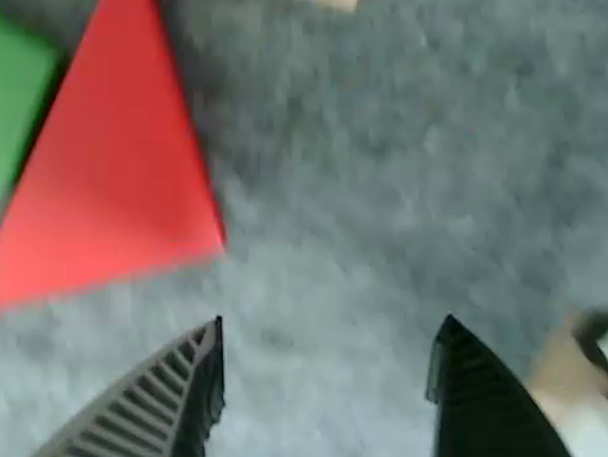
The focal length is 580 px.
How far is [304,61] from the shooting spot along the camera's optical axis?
14.0 centimetres

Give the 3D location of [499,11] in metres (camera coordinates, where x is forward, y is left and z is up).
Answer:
(0.139, -0.045, 0.050)

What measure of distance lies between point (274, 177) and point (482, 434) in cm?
8.4

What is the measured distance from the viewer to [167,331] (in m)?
0.170

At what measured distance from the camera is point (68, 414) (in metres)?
0.179

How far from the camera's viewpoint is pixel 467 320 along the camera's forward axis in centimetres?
17.2

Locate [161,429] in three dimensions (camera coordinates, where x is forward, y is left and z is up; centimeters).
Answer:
(9.0, 2.2, -3.1)

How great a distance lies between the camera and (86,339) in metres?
0.168

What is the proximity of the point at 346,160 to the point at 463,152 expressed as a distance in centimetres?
3.0

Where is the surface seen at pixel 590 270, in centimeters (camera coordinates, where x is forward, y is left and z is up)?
(16.6, -8.0, -1.2)

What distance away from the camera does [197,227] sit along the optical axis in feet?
0.483

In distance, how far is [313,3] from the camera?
0.446 ft

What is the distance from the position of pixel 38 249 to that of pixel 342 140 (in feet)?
0.272

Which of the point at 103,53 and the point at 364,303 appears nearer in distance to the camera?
the point at 103,53

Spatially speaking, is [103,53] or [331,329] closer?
[103,53]

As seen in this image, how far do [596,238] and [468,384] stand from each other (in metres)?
0.082

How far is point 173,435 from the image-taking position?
0.290 feet

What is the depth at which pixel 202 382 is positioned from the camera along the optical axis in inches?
4.19

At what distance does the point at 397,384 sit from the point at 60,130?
12.0cm

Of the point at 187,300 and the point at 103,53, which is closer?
the point at 103,53
